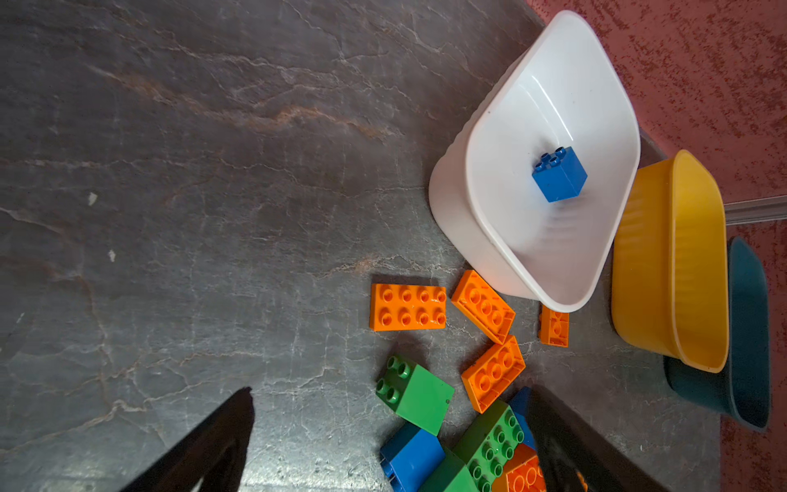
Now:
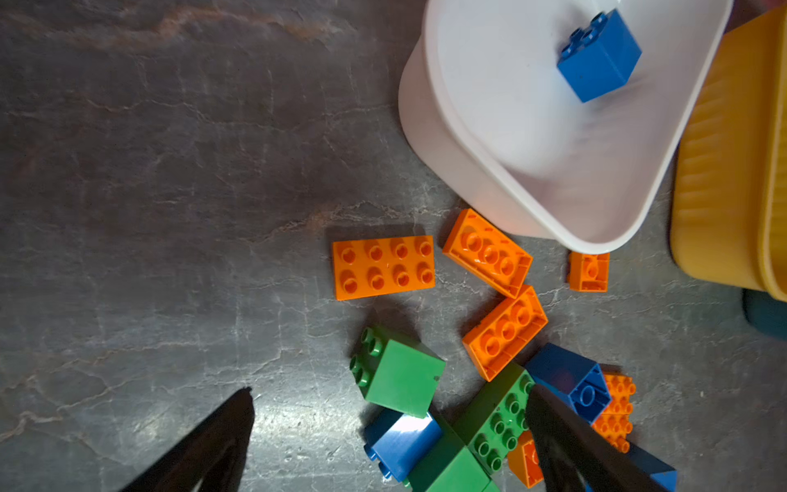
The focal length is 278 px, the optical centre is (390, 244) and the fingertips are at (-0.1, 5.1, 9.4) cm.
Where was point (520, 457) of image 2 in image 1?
[504, 485]
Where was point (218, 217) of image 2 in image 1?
[294, 254]
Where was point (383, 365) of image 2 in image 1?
[410, 386]
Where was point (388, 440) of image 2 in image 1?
[404, 456]
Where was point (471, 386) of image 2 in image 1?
[465, 419]
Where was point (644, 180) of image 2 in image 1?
[593, 261]
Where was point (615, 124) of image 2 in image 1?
[571, 220]
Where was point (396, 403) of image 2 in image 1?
[417, 419]
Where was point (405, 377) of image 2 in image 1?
[425, 398]
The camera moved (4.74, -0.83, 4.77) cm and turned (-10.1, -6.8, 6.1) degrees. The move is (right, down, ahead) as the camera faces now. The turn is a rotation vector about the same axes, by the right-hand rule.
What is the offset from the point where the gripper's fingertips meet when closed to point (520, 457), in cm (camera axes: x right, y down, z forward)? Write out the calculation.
Same point in image 1: (504, 485)
Lens distortion: small
Corrected for the turn = (504, 485) rotated by (10.1, 6.8, -6.1) degrees = (549, 407)
Disparity in y = 407 - 457 = -50 px
Pixels from centre = 407 - 244 = 163 px
Depth = (focal length × move down - pixels from centre × move ahead) / disparity = (278 × (-0.83) - 163 × 4.77) / (-50) = (-230.74 - 777.51) / (-50) = -1008.25 / (-50) = 20.2 cm
Right of the camera ≈ 9.5 cm
Down from the camera ≈ 14.6 cm
Offset = (right, down, depth) - fingertips = (9.5, 14.6, 20.2) - (-0.1, 5.1, 9.4) = (9.6, 9.5, 10.8) cm
Between the fingers? no
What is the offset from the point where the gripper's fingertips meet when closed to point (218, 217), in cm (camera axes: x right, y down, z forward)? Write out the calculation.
Same point in image 1: (294, 254)
Lens distortion: small
Corrected for the turn = (294, 254) rotated by (10.1, 6.8, -6.1) degrees = (328, 213)
Disparity in x = 328 - 218 = 110 px
Pixels from centre = 328 - 390 = -62 px
Depth = (focal length × move right - pixels from centre × move ahead) / disparity = (278 × 4.74 - (-62) × 4.77) / 110 = (1317.72 - (-295.74)) / 110 = 1613.46 / 110 = 14.7 cm
Right of the camera = (x - centre x) × depth / focal length = (218 - 390) × 14.7 / 278 = -9.1 cm
Down from the camera = (y - centre y) × depth / focal length = (217 - 244) × 14.7 / 278 = -1.4 cm
Offset = (right, down, depth) - fingertips = (-9.1, -1.4, 14.7) - (-0.1, 5.1, 9.4) = (-9.0, -6.5, 5.3) cm
Between the fingers? no
